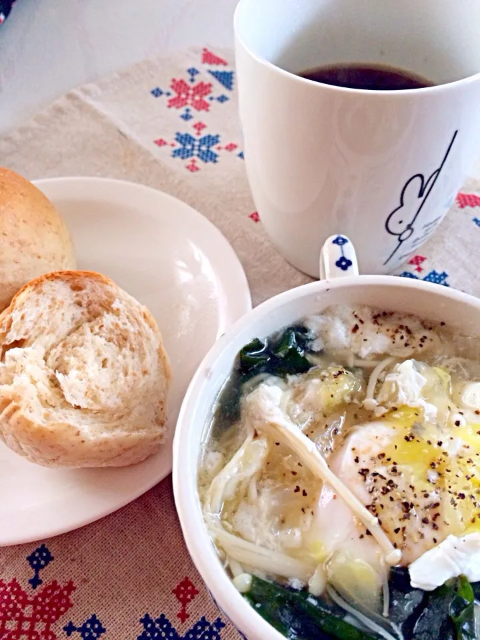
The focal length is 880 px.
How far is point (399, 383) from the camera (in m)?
0.255
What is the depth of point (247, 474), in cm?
24.8
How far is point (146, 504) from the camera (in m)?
0.296
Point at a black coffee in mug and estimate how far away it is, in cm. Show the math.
Pixel: (366, 77)
Endpoints: (299, 73), (433, 83)
Apparent span = √((433 - 299)² + (83 - 73)²) = 134 px
Real span ≈ 5.0 cm
Distance = focal length · real span / apparent span = 880 · 5.0 / 134 = 32.8 cm
